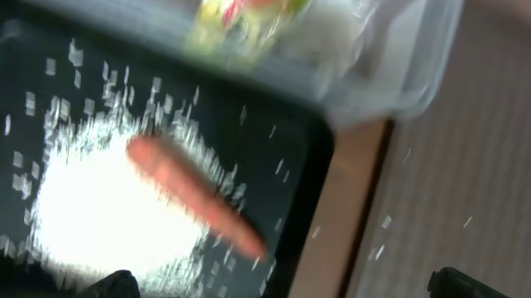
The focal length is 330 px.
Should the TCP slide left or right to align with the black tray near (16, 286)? left
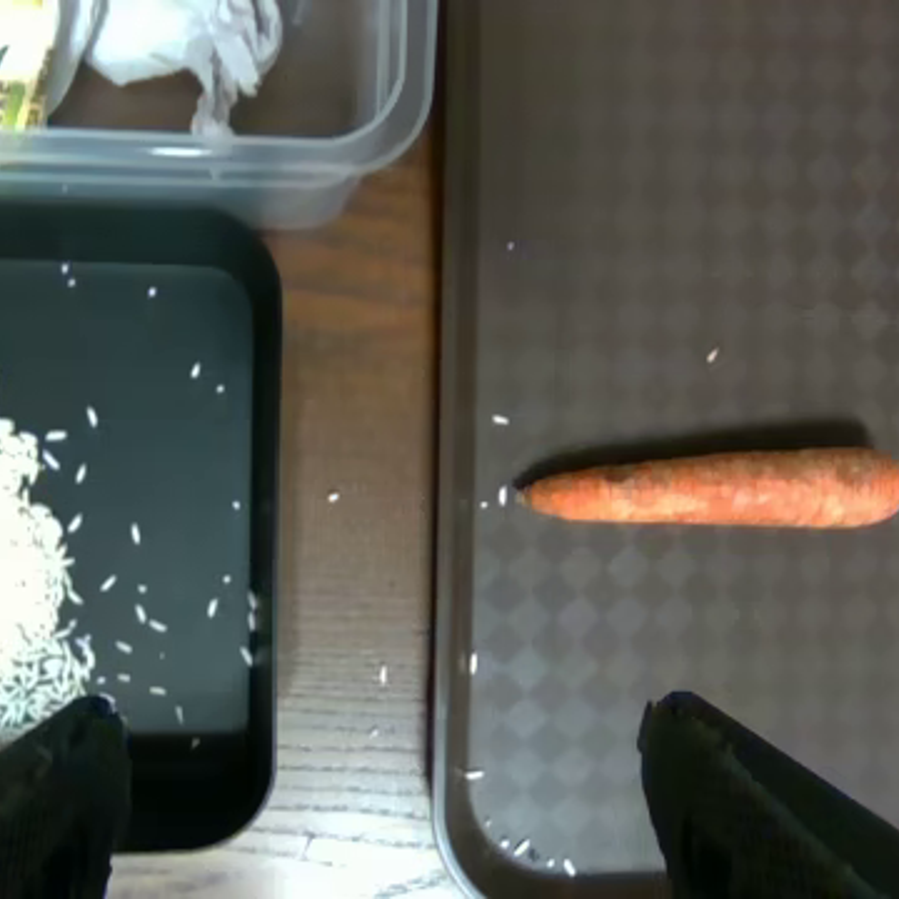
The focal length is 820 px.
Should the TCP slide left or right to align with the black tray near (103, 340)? left
